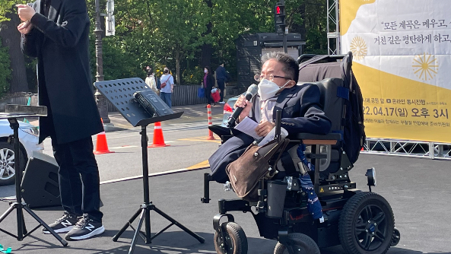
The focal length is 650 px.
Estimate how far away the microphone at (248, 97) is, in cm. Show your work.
Opposite edges: (256, 84), (229, 127)
Actual size parallel to the image plane ≈ 40.7 cm
Size in pixels = √((256 - 229)² + (127 - 84)²) = 51 px
Depth = focal length · actual size / size in pixels = 650 · 40.7 / 51 = 518.7 cm
